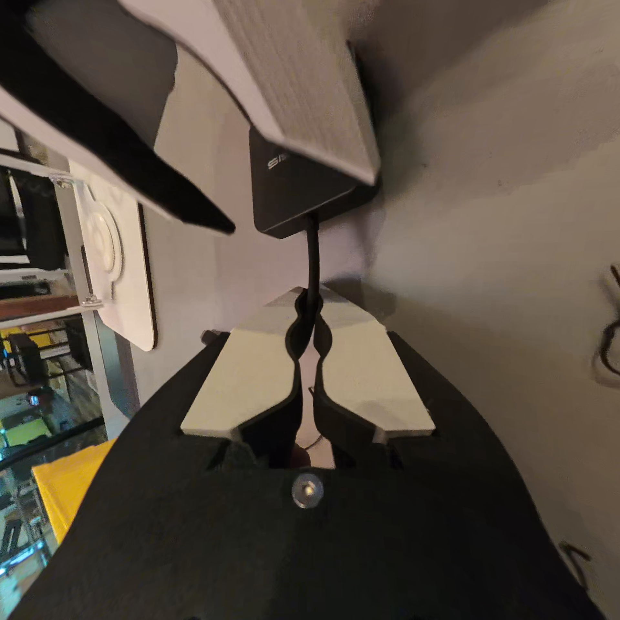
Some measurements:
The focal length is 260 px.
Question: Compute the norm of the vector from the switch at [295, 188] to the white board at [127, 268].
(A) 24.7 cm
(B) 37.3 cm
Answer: (A)

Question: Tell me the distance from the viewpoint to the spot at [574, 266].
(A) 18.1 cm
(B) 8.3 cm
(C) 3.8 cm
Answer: (B)

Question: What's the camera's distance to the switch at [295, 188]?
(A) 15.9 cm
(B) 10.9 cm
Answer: (B)

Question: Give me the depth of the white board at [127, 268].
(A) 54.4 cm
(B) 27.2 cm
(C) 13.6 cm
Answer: (B)

